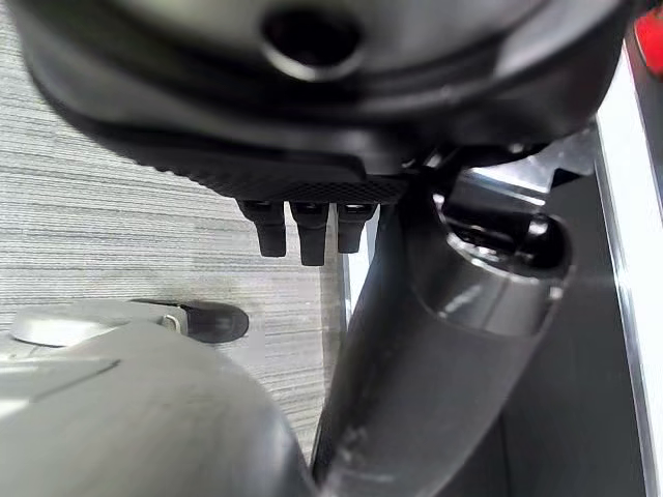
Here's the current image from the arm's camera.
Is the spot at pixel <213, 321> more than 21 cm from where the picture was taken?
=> Yes.
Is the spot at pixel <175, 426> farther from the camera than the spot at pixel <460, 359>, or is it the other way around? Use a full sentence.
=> Between the spot at pixel <175, 426> and the spot at pixel <460, 359>, the object deeper in the scene is the spot at pixel <175, 426>.
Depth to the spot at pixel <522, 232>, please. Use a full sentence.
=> The distance from the camera to the spot at pixel <522, 232> comes out to 6.0 cm.
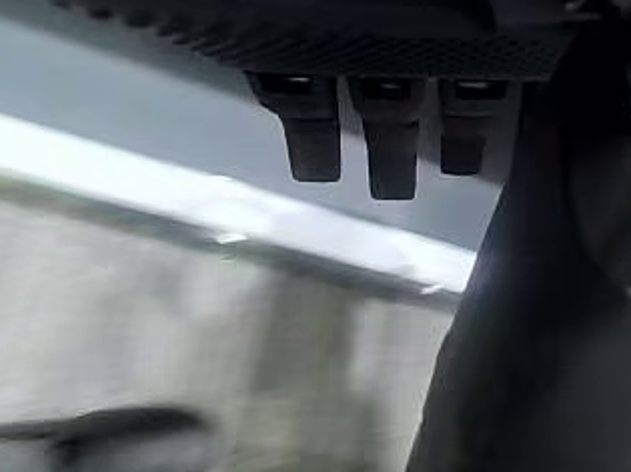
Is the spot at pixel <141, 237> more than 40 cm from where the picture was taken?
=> Yes.
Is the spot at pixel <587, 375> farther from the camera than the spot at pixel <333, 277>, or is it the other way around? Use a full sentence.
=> Between the spot at pixel <587, 375> and the spot at pixel <333, 277>, the object deeper in the scene is the spot at pixel <333, 277>.
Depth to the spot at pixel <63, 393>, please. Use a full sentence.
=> The distance from the camera to the spot at pixel <63, 393> comes out to 58.5 cm.
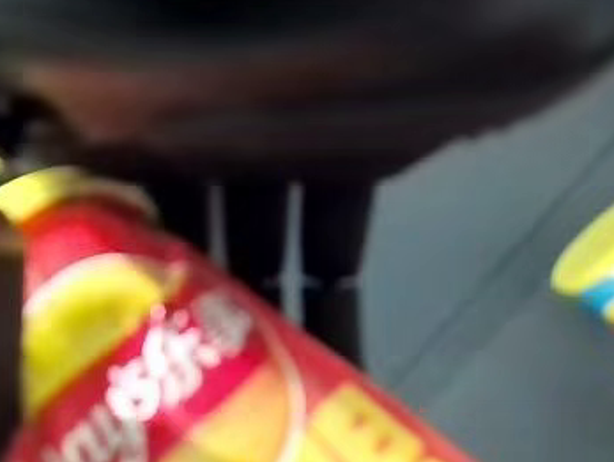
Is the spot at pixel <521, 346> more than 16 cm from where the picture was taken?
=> Yes.
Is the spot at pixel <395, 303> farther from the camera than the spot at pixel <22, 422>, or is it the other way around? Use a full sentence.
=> Between the spot at pixel <395, 303> and the spot at pixel <22, 422>, the object deeper in the scene is the spot at pixel <395, 303>.
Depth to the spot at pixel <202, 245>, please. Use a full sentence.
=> The distance from the camera to the spot at pixel <202, 245> comes out to 10.4 cm.
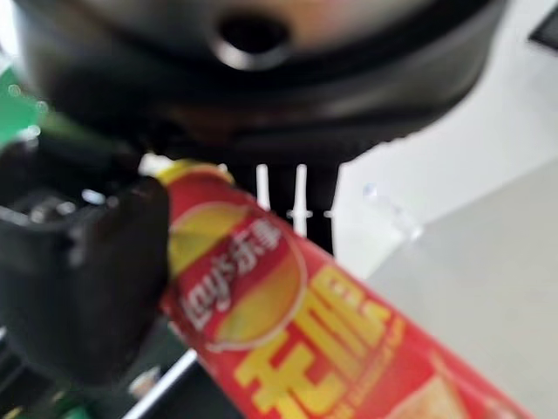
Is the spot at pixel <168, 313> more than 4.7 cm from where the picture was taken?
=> Yes.
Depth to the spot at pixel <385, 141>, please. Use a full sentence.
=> The distance from the camera to the spot at pixel <385, 141> comes out to 6.2 cm.
